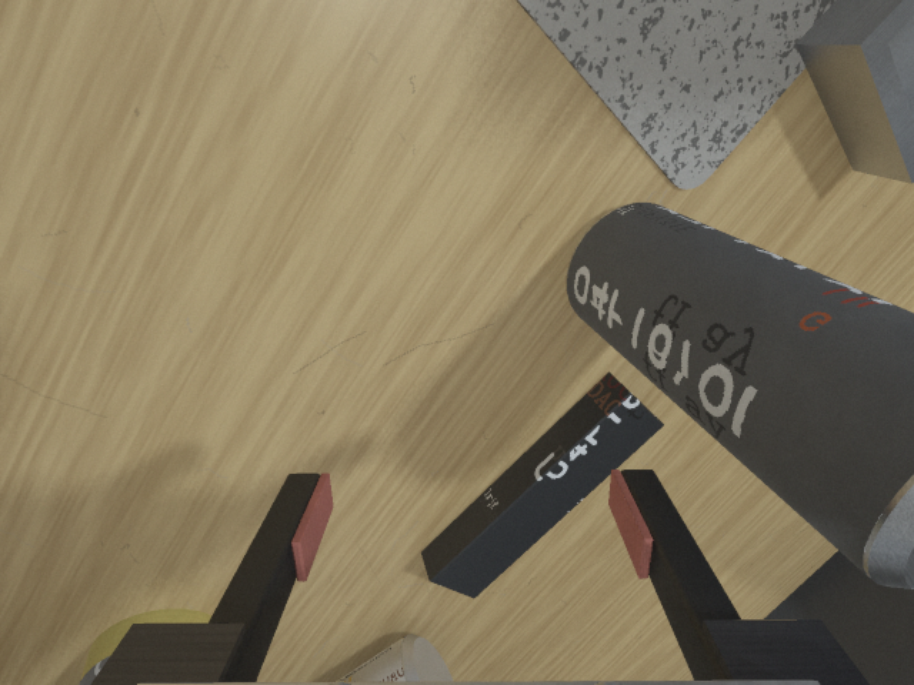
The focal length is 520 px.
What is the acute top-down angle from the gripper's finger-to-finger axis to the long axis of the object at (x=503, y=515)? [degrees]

approx. 43°

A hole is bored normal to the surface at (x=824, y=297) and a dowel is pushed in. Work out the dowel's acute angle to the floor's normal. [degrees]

approx. 90°

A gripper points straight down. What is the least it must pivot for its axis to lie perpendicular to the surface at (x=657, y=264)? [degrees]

approx. 90°

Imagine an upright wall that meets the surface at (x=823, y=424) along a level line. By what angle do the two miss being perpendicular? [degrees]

approx. 90°

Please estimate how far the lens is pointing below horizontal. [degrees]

approx. 56°

